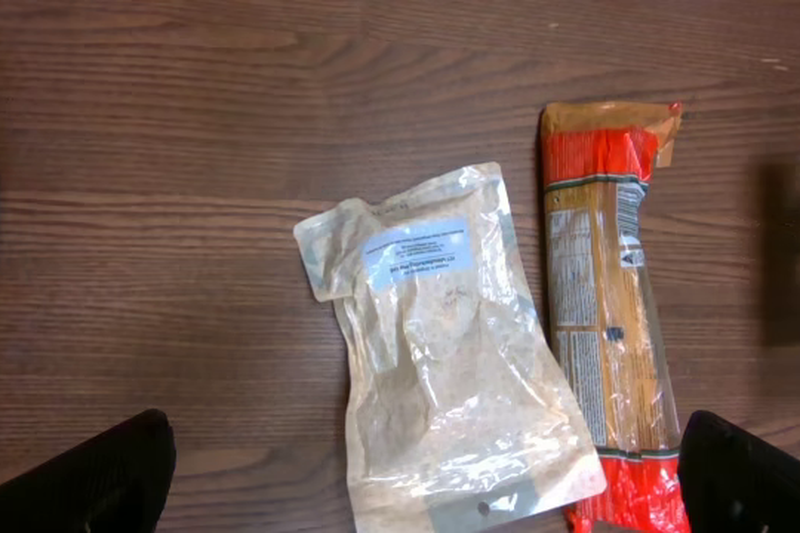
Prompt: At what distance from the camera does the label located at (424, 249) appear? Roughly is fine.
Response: 31 centimeters

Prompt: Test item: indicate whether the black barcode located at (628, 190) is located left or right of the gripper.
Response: right

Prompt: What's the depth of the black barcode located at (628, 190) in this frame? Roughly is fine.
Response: 31 centimeters

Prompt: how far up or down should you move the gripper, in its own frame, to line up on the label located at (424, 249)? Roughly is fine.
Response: down 5 centimeters

